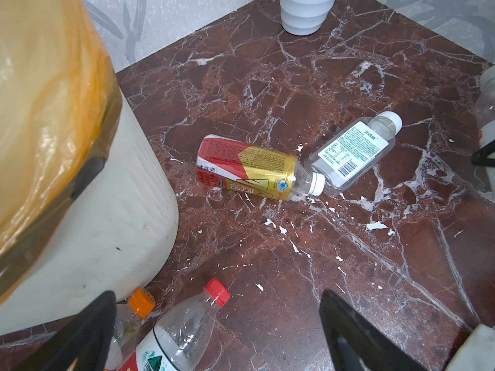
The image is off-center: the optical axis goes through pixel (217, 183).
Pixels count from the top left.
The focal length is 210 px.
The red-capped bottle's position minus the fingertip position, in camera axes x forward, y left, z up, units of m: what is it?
0.148, 0.033, -0.101

